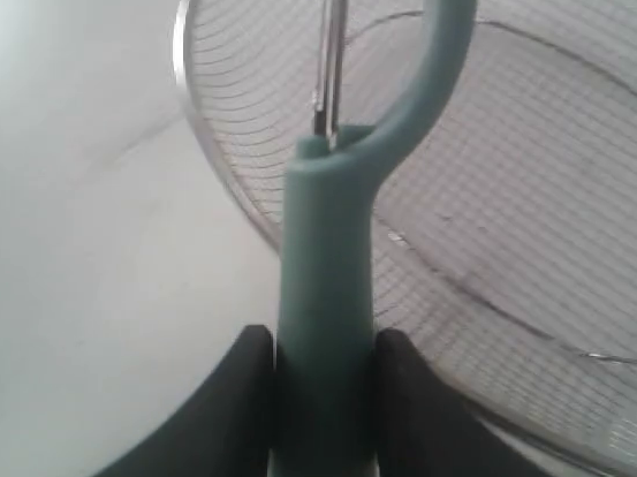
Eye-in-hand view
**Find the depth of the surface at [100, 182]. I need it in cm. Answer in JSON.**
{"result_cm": 31.0}

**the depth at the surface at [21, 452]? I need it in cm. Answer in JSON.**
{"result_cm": 27.3}

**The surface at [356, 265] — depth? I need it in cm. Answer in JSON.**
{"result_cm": 10.5}

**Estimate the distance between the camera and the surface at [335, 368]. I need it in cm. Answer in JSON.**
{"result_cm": 10.3}

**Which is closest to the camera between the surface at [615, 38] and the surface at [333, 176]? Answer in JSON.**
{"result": "surface at [333, 176]"}

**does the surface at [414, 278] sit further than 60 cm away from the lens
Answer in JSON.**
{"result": false}

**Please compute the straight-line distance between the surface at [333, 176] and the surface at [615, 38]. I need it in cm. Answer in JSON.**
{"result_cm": 22.9}

